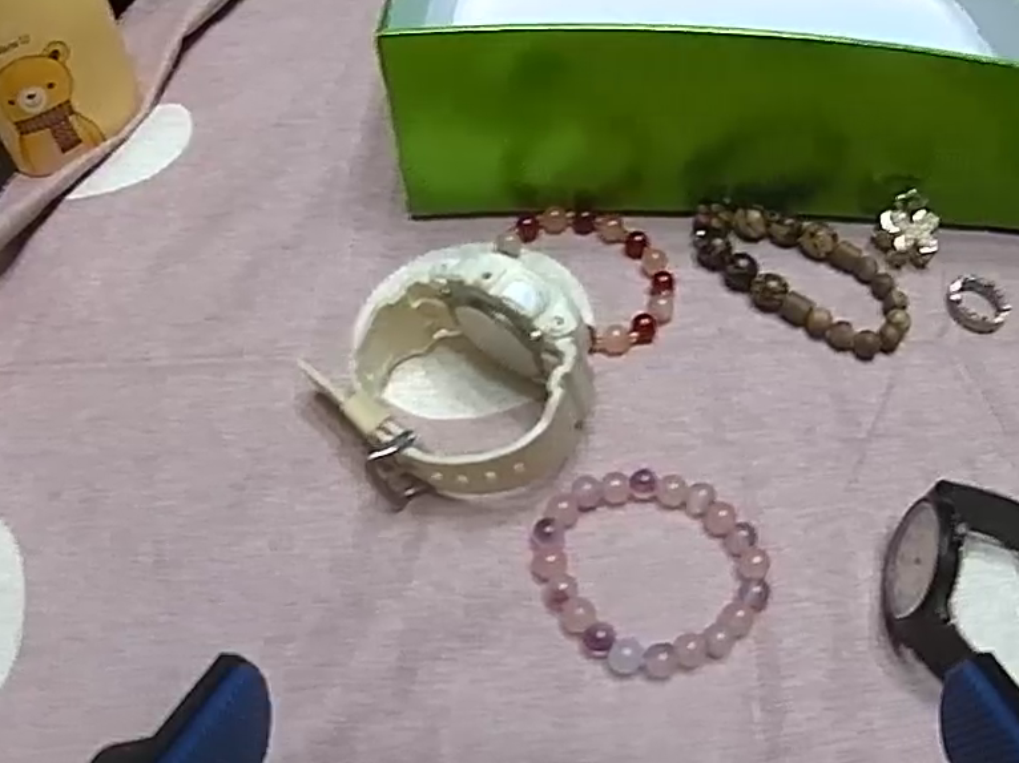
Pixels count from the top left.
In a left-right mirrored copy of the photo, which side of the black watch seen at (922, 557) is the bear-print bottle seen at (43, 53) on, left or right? Right.
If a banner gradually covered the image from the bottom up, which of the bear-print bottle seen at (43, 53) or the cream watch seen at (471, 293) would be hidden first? The cream watch.
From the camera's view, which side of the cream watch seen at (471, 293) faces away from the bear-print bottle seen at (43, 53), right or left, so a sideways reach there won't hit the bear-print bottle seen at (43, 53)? Right.
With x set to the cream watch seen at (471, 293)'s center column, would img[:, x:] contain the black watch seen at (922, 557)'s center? Yes.
